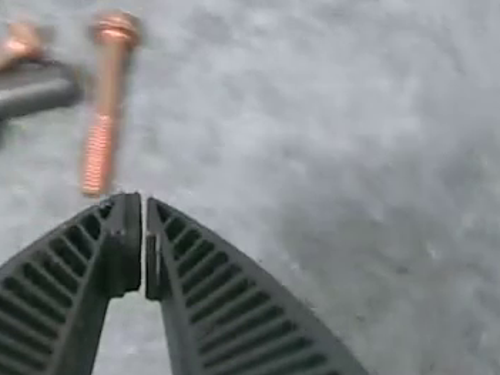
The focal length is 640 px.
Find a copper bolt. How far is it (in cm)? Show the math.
Position in the image: (116, 30)
Endpoints: (106, 187), (117, 12)
Span in the image = sqrt((117 - 106)^2 + (187 - 12)^2) = 175 px
True span ≈ 7.0 cm
Distance from the camera = focal length * true span / span in the image = 640 * 7.0 / 175 = 25.6 cm
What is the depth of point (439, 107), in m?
0.245
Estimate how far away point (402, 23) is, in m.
0.263
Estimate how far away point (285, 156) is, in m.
0.240
